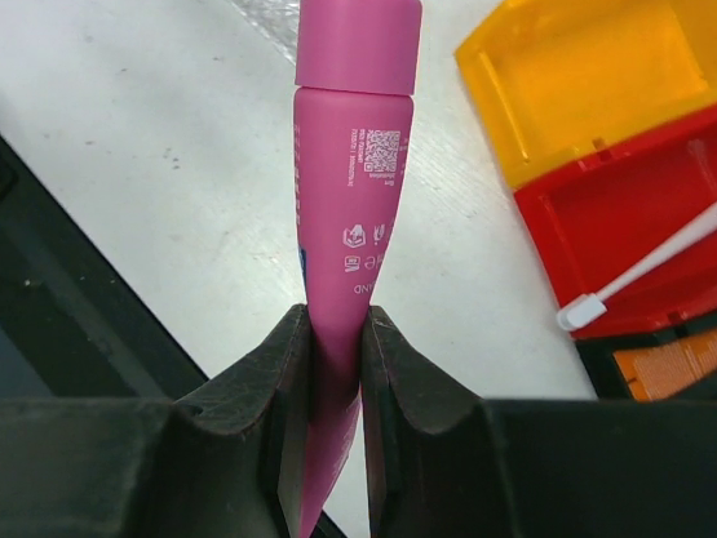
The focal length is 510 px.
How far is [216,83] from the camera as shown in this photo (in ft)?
1.525

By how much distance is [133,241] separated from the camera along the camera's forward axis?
48.4 centimetres

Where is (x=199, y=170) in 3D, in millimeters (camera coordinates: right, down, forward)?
(-149, -92, 470)

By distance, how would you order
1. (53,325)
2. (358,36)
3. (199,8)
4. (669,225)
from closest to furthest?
(358,36)
(669,225)
(199,8)
(53,325)

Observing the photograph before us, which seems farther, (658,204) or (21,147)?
(21,147)

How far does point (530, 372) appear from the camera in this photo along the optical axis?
419 mm

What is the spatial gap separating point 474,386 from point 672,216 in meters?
0.203

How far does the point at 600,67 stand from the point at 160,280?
425 millimetres

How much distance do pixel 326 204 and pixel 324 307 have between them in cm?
2.6

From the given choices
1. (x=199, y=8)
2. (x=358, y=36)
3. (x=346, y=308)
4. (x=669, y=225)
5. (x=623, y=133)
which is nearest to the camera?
(x=358, y=36)

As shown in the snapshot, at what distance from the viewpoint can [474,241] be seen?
0.425 meters

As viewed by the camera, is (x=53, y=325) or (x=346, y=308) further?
(x=53, y=325)

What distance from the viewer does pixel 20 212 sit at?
505mm

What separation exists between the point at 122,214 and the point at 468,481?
51.3 centimetres

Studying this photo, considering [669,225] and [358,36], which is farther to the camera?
[669,225]

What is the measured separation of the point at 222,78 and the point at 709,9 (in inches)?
15.51

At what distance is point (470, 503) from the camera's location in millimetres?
36

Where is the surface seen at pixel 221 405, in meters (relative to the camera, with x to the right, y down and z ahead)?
(-0.020, 0.020, 0.075)

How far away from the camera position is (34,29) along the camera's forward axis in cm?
50.1

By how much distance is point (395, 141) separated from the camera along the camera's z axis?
0.116 meters

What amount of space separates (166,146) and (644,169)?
415mm

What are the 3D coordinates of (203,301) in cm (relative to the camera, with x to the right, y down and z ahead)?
(-14.5, 3.0, 47.1)

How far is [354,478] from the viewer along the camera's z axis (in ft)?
1.467
